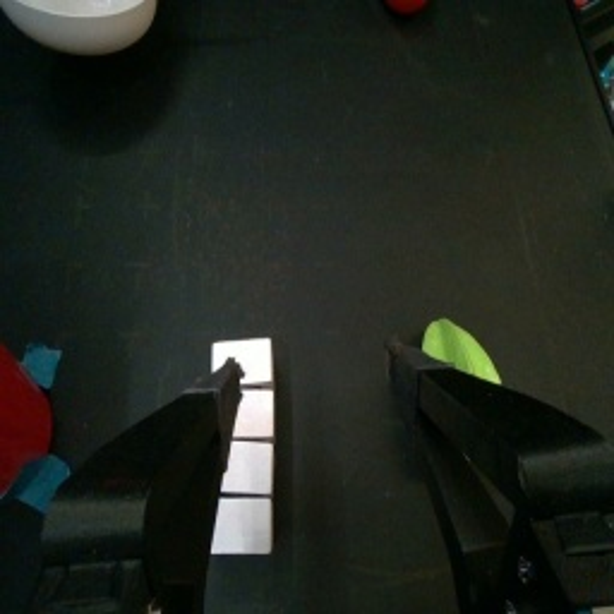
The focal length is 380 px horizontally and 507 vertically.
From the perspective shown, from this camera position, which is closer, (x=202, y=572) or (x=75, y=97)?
(x=202, y=572)

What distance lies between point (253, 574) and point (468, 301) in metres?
0.197

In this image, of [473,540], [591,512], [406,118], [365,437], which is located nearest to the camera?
[591,512]

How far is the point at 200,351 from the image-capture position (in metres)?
0.250

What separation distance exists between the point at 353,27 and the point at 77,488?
35.8 cm

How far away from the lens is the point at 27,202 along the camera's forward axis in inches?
10.84

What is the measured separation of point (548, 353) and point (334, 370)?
15.1cm

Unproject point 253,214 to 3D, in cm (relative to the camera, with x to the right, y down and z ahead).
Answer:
(-4.1, -5.3, 28.1)

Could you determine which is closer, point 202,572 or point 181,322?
point 202,572

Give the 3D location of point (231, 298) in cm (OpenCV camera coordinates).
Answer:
(-5.3, -0.6, 26.2)

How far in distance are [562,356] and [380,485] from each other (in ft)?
0.487

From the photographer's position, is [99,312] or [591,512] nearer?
[591,512]

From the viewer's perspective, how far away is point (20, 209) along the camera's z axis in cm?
27.3

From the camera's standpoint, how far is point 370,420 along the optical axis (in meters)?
0.243

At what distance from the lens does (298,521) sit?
22.4cm

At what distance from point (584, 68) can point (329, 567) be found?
0.385 metres

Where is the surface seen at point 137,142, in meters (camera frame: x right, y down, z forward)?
(-0.134, -0.099, 0.295)

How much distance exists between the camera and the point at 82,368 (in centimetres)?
24.4

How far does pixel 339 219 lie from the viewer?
0.932 feet

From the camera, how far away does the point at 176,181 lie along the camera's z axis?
286 mm

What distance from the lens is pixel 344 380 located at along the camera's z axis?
250 mm

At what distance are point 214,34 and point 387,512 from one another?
1.052 ft

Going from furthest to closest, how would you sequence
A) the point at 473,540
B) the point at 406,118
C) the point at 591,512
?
the point at 406,118, the point at 473,540, the point at 591,512
